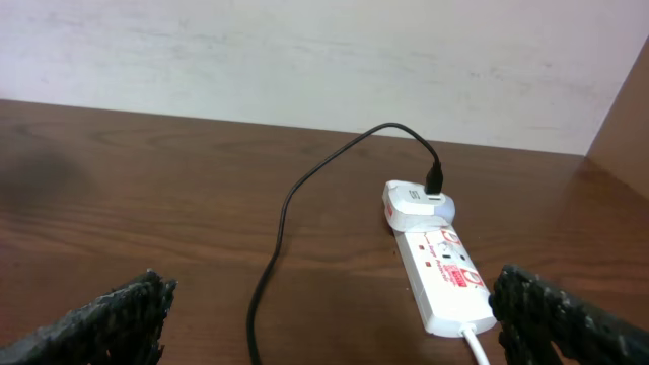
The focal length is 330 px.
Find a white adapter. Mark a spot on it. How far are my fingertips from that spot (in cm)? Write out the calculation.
Where the fingertips would meet: at (320, 302), depth ≈ 9.5 cm
White adapter: at (449, 288), depth ≈ 28.7 cm
Forward = object depth - fingertip depth = 28.7 - 9.5 = 19.2 cm
Right of the fingertips ≈ 11.3 cm
Down from the fingertips ≈ 5.9 cm
Total distance = √(forward² + right² + down²) = √(19.2² + 11.3² + 5.9²) = 23.0 cm
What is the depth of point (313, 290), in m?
0.304
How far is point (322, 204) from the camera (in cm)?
42.0
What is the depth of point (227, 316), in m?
0.272
